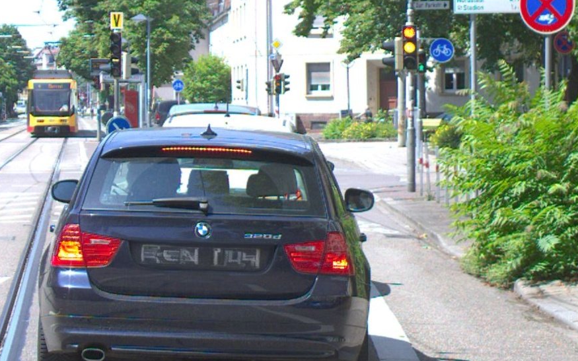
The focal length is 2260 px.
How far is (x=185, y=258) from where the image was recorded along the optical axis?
1134 centimetres

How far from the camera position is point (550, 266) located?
20.7 metres

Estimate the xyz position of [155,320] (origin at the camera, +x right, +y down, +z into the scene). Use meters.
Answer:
(-0.66, 0.69, 11.18)

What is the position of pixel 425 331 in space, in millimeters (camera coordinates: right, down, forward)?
(988, 1091, 16559)

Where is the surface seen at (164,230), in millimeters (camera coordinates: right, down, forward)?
(-622, 249, 11301)

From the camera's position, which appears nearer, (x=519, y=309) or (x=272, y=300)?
(x=272, y=300)

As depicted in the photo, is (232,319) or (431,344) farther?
(431,344)

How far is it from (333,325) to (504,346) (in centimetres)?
460

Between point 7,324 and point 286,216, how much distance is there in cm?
520

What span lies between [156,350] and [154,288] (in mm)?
312

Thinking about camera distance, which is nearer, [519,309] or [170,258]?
[170,258]

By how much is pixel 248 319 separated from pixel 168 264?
19.7 inches

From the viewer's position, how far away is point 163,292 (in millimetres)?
11304

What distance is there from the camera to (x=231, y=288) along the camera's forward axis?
1129 cm

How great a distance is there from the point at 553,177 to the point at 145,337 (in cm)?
1041

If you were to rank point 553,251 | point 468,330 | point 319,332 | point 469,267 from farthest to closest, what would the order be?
point 469,267
point 553,251
point 468,330
point 319,332

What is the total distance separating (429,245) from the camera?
28237 millimetres

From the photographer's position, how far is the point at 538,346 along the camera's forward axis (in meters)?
15.7

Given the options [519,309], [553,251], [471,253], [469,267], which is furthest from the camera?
[471,253]

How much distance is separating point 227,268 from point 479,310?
7656 mm

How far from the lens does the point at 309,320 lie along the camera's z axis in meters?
11.3

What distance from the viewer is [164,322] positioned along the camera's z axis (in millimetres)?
11295

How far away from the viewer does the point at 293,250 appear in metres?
11.3
